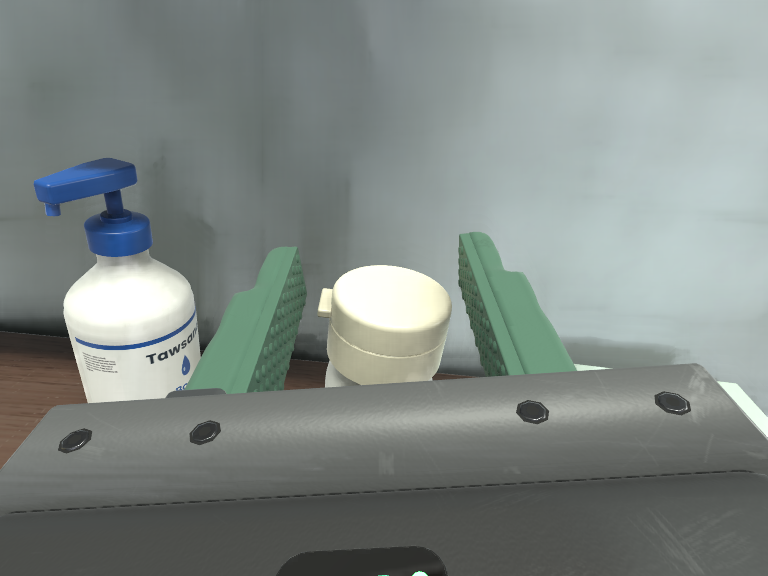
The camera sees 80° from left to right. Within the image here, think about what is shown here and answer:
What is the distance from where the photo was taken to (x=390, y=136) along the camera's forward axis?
1.145 ft

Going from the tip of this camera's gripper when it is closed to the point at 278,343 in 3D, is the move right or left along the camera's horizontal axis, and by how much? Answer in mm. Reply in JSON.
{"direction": "left", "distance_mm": 27}

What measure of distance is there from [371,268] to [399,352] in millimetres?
37

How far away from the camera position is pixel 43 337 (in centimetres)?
42.2

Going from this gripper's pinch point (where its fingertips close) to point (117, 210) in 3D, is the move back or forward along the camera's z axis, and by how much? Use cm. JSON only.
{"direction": "forward", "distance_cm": 9.2}

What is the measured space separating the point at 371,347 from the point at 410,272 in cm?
3.7

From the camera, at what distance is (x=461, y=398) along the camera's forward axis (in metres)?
0.073

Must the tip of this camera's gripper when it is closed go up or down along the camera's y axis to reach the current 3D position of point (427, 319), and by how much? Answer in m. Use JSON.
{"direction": "down", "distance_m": 0.018}

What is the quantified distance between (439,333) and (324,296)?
4.0 centimetres

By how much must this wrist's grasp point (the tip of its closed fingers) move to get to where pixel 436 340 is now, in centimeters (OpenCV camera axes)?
(1.8, 2.5, -2.1)

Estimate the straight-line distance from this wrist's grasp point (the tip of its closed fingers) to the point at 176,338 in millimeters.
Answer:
179

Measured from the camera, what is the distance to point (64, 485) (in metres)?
0.065

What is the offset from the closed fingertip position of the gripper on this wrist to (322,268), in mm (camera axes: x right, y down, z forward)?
(-53, -9, 243)

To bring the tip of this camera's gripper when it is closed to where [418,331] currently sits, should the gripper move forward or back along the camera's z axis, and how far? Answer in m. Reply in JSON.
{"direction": "back", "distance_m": 0.028}

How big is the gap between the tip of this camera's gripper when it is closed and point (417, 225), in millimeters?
229

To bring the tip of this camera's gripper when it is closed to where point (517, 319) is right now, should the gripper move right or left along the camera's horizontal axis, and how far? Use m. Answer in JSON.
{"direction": "right", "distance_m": 0.033}

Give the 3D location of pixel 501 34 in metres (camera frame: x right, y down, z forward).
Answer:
(0.080, -0.173, 0.315)

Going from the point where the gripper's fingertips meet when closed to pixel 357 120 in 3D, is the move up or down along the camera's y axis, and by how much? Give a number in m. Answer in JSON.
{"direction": "up", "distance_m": 0.116}

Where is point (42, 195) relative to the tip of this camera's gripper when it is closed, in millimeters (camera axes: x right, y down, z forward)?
(-160, -35, 54)

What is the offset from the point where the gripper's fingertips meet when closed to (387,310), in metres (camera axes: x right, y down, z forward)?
(0.002, 0.015, -0.023)
